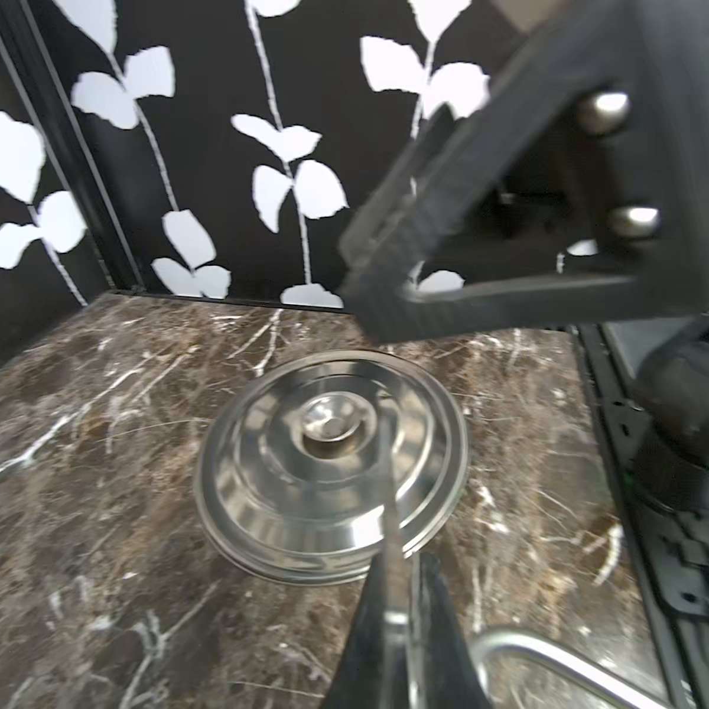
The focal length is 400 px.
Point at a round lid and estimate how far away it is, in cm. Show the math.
Pixel: (288, 483)
Edge pixels: (203, 523), (458, 409)
Size in the image = √((458 - 203)² + (523 - 409)²) = 279 px
Real size ≈ 25.5 cm
Depth = focal length × real size / size in the image = 400 × 25.5 / 279 = 36.6 cm
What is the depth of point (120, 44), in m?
0.506
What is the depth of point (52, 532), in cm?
33.0
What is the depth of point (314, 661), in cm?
26.0
